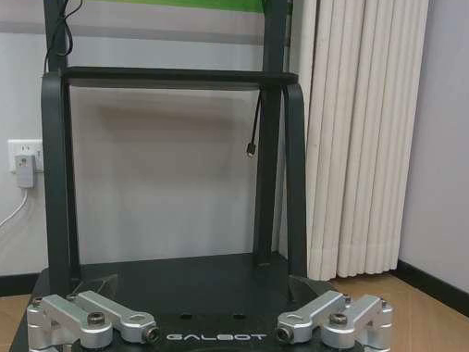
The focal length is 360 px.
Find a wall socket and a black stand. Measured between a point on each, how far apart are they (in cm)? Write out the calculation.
Wall socket: at (17, 145), depth ≈ 92.5 cm
Black stand: at (66, 275), depth ≈ 72.3 cm
Offset in the image plane ≈ 34.9 cm
Depth offset = 92.5 - 72.3 = 20.2 cm
Total distance = √(offset in the image plane² + depth offset²) = √(34.9² + 20.2²) = 40.3 cm
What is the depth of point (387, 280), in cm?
112.9
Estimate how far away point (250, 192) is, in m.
1.12
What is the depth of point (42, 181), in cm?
95.1
